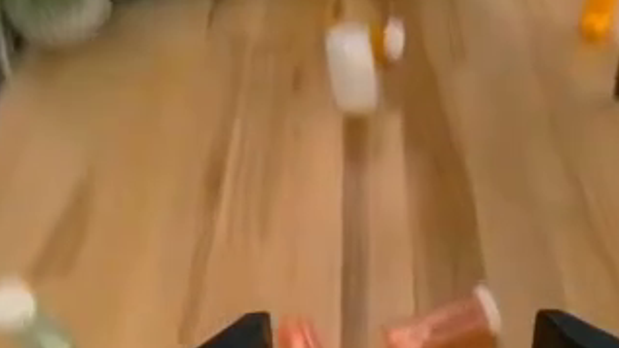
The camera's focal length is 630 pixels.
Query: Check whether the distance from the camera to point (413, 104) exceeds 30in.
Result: no
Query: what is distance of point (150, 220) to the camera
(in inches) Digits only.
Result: 17.6
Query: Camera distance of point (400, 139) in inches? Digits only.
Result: 18.1
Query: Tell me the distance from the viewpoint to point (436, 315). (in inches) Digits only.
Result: 13.5
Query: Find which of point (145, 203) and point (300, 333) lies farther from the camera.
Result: point (145, 203)
